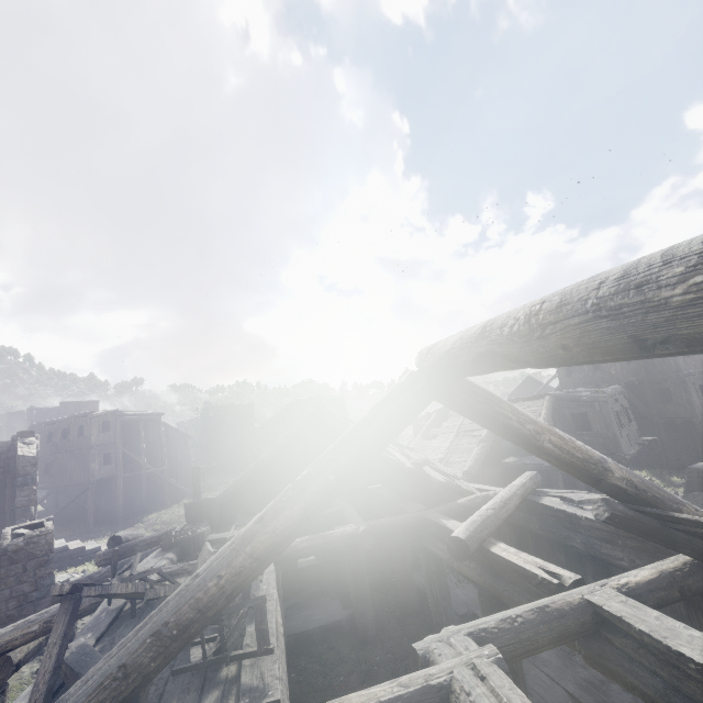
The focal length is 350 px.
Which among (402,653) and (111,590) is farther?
(402,653)

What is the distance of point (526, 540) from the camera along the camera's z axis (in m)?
8.87

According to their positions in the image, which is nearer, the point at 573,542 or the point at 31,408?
the point at 573,542

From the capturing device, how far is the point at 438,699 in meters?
3.22

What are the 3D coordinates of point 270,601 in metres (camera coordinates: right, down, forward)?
(-1.20, 3.70, 5.21)

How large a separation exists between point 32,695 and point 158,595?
1373 millimetres

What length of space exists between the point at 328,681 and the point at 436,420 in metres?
16.0

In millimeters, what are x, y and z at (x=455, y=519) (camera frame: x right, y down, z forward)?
(2582, 4166, 8742)

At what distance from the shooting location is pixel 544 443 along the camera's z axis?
421cm

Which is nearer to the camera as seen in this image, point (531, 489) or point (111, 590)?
point (111, 590)

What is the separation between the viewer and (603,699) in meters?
6.18

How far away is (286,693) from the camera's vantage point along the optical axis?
4.09 m

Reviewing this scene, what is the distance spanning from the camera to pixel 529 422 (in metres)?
4.23

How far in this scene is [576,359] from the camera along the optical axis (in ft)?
6.24

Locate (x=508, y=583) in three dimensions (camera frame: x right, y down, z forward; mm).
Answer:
(2521, 3741, 5660)

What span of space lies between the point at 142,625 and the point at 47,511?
3863 cm

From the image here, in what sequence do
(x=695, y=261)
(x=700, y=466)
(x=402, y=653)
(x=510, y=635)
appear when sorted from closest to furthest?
(x=695, y=261), (x=510, y=635), (x=402, y=653), (x=700, y=466)

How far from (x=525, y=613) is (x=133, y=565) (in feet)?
19.8

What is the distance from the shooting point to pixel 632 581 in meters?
4.39

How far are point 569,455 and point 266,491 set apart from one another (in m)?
10.2

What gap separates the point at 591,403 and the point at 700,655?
16.4 metres

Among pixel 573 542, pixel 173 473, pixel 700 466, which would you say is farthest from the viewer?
pixel 173 473

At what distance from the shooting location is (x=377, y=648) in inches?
364
